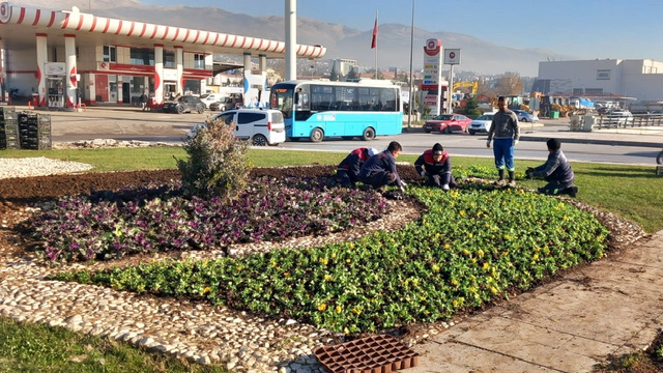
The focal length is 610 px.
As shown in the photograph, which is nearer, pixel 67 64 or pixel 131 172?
pixel 131 172

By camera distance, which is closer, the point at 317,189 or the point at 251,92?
the point at 317,189

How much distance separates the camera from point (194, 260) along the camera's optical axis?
23.0 feet

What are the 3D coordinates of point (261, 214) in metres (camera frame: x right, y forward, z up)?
(-0.98, 8.55, -0.40)

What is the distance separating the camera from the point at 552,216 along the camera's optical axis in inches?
365

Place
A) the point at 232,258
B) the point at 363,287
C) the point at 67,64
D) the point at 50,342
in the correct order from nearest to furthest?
the point at 50,342 → the point at 363,287 → the point at 232,258 → the point at 67,64

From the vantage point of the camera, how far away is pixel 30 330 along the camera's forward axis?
16.0 ft

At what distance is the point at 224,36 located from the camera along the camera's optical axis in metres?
52.3

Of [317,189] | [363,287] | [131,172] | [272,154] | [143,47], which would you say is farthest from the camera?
[143,47]

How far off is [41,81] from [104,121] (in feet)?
39.0

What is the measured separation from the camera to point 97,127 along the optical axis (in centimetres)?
3331

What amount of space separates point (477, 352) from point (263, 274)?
2.33m

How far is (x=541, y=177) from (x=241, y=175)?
289 inches

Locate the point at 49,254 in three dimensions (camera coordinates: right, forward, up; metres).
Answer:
(-3.16, 6.82, -0.76)

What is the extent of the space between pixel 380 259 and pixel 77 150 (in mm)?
15233

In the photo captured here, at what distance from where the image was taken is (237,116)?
81.7ft

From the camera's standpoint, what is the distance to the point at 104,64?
51.3m

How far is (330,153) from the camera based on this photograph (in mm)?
19797

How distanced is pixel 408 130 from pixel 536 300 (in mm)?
36804

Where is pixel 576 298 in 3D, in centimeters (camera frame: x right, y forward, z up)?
(256, 636, -117)

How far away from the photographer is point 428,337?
17.3 ft

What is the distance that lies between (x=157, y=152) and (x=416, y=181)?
32.1 ft

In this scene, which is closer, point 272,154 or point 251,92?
point 272,154
